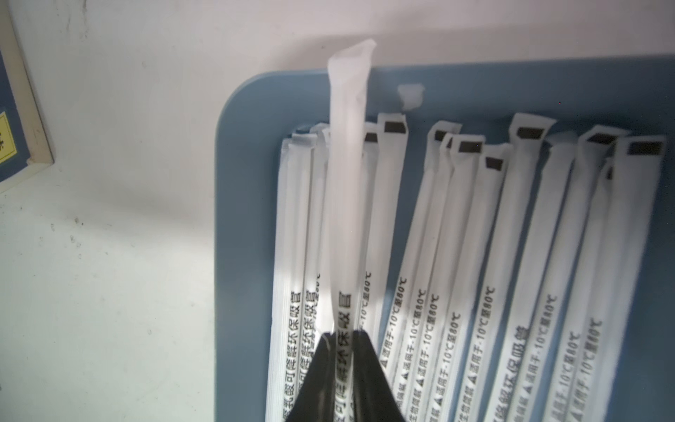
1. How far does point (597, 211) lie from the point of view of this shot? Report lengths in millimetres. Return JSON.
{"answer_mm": 98}
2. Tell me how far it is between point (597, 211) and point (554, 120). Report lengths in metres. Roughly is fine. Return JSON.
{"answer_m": 0.04}
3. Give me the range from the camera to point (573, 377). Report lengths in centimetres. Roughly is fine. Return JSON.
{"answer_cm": 11}
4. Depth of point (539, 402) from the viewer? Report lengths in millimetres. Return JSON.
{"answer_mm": 111}
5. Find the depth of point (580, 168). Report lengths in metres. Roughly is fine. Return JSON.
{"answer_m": 0.10}
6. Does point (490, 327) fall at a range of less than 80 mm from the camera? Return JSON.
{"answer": false}
